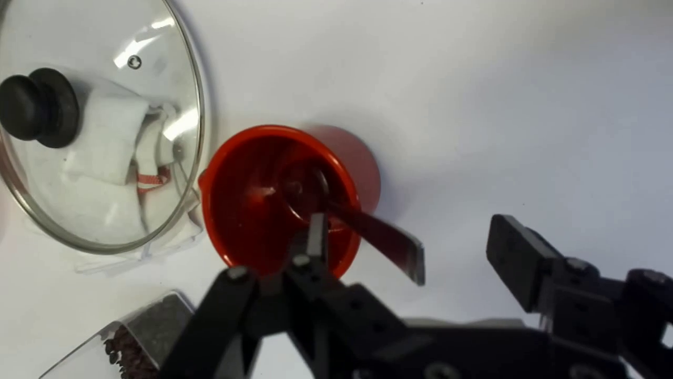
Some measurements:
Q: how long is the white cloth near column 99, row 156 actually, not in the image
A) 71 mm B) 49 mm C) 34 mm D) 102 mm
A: A
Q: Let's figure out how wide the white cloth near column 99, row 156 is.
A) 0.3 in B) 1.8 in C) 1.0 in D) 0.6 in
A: B
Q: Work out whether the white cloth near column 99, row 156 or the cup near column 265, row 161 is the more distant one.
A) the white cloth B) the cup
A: A
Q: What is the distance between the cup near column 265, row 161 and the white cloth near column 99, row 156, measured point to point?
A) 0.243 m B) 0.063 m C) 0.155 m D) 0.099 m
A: C
